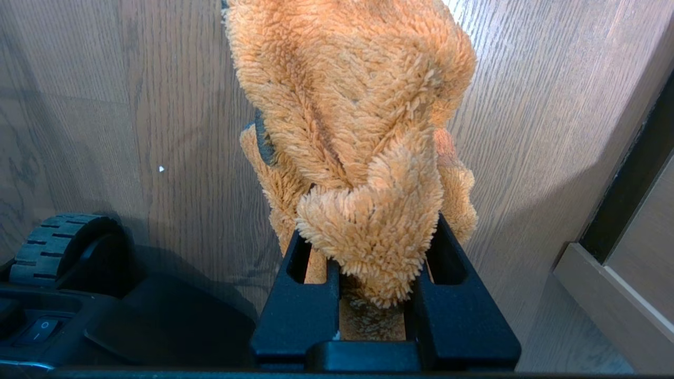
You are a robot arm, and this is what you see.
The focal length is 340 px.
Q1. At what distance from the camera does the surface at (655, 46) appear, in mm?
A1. about 342 millimeters

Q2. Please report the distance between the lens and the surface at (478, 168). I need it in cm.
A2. about 39.2 centimeters

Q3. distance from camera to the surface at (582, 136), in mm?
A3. about 377 millimeters

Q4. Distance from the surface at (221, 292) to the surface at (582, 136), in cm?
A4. about 49.7 centimeters

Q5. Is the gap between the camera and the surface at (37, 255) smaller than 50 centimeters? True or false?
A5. true

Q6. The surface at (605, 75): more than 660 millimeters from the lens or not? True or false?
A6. false

